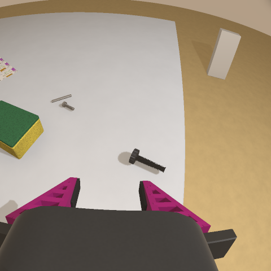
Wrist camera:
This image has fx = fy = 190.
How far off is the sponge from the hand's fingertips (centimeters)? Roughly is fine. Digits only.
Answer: 25
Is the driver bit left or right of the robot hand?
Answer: left
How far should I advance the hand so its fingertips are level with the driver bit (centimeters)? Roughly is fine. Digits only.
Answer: 30
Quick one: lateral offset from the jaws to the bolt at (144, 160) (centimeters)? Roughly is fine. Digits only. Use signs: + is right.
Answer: 5
